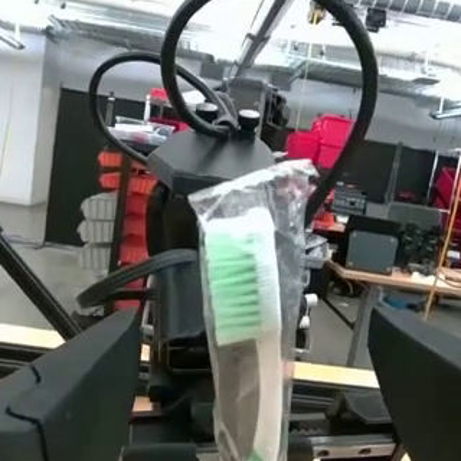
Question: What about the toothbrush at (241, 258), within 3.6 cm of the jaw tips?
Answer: Yes.

